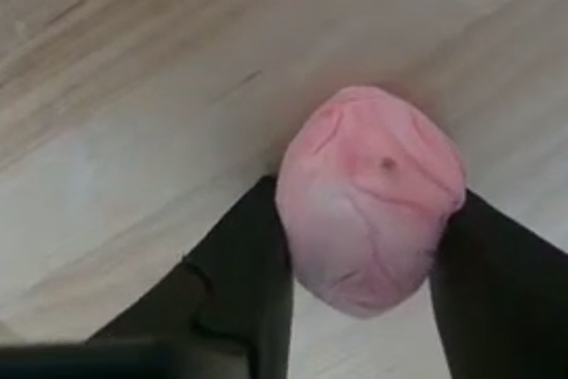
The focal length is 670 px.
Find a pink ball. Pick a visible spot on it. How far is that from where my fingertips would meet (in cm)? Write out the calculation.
Where the fingertips would meet: at (372, 216), depth ≈ 11.0 cm
Pink ball: at (372, 179), depth ≈ 8.4 cm
Forward = object depth − fingertip depth = 8.4 − 11.0 = -2.6 cm
Right of the fingertips ≈ -0.2 cm
Down from the fingertips ≈ -0.9 cm
Distance = √(forward² + right² + down²) = √((-2.6)² + (-0.2)² + (-0.9)²) = 2.8 cm
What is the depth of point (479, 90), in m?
0.101
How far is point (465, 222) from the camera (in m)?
0.088
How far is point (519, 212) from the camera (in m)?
0.111
